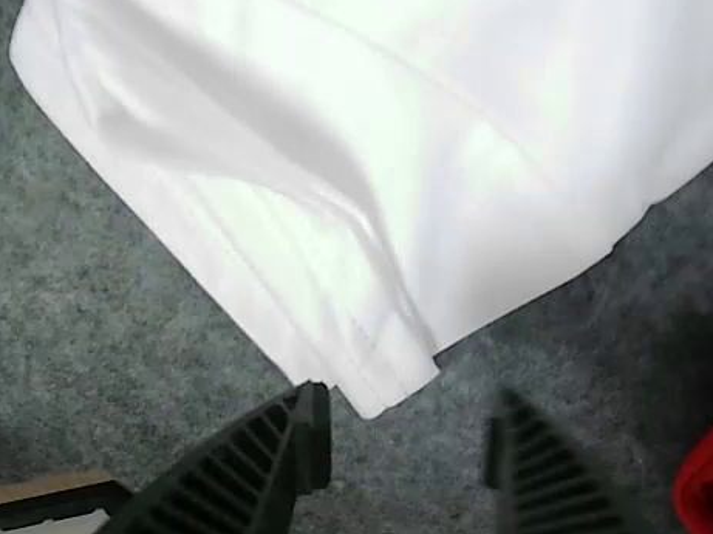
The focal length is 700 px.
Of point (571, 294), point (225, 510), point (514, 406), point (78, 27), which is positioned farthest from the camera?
point (571, 294)

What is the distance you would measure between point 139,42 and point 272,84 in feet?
0.10

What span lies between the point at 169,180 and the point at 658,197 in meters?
0.12

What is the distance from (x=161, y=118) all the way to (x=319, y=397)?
0.260ft

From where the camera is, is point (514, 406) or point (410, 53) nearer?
point (514, 406)

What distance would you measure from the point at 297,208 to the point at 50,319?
7.1 centimetres

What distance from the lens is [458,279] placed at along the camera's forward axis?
0.588ft

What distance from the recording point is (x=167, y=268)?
17.9cm

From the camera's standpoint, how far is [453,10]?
0.512 ft

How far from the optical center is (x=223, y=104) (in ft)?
0.54

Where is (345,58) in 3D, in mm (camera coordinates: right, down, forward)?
(-2, -47, 160)

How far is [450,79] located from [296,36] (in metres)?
0.04

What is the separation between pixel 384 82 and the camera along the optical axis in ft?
0.53

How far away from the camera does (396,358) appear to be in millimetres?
187

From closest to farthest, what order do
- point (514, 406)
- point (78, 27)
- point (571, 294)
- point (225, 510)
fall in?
point (225, 510) < point (514, 406) < point (78, 27) < point (571, 294)

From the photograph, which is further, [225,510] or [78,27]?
[78,27]

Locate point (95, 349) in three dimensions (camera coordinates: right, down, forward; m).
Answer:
(-0.069, 0.022, 0.187)

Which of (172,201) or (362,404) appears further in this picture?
(362,404)

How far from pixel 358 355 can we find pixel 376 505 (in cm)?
5.0

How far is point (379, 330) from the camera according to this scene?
0.605 feet

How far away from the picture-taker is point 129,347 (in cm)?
18.7

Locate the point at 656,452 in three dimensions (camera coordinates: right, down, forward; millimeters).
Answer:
(87, 54, 197)

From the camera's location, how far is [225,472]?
0.10m
